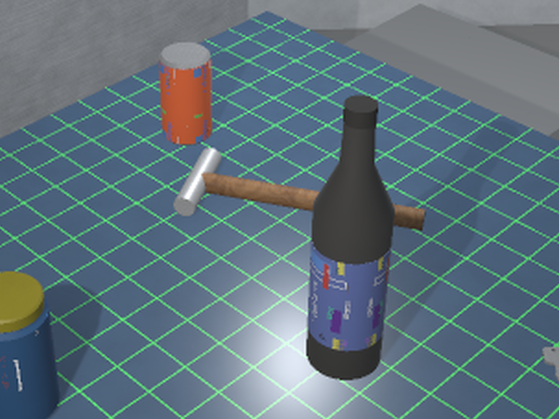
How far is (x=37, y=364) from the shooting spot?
1.051 meters

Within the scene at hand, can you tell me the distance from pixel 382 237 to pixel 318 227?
0.195 feet

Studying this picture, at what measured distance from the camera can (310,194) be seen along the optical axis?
1.363 meters

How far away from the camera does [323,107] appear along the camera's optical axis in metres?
1.565

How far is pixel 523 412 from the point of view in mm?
1131

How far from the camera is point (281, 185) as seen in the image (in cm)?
137.7

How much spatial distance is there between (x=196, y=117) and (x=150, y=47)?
0.294 meters

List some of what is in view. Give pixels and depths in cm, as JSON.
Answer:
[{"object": "bottle", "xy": [351, 253], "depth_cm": 105.9}, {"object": "can", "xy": [185, 93], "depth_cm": 143.2}, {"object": "jar", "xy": [11, 349], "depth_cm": 102.3}, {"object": "hammer", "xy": [261, 192], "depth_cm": 137.2}]

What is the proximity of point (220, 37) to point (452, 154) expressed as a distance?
17.09 inches

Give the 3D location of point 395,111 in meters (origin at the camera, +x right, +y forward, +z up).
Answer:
(0.157, 1.561, 0.133)

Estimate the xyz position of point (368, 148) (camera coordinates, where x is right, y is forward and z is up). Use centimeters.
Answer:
(7.8, 101.9, 5.4)

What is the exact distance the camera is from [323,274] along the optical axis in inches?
42.82

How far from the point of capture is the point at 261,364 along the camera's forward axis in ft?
3.843

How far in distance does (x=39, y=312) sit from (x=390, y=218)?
33.2 centimetres

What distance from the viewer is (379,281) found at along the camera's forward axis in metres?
1.093
